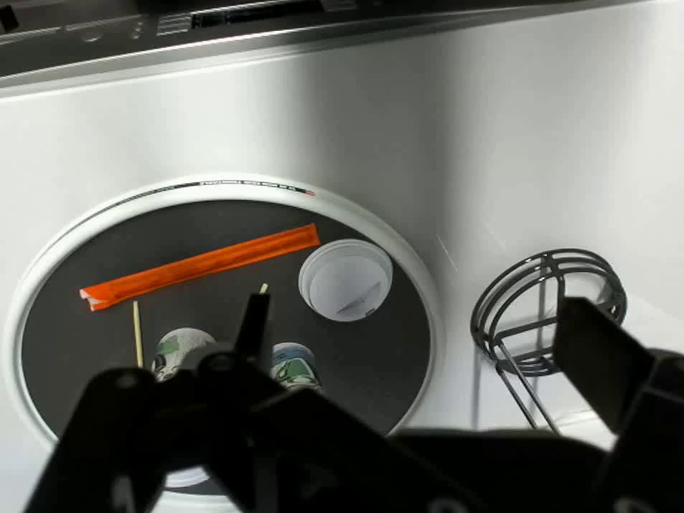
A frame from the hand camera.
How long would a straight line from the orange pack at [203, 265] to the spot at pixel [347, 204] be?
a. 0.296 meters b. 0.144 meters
b
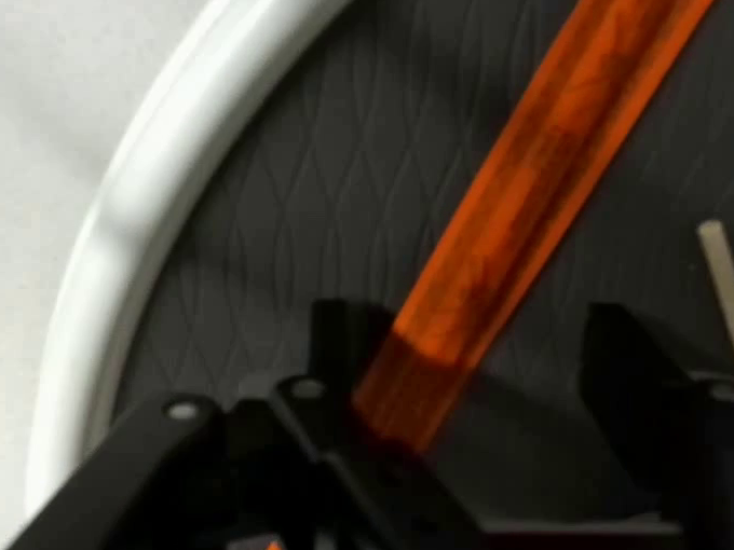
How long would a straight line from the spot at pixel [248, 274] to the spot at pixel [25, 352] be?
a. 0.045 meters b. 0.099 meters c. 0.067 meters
c
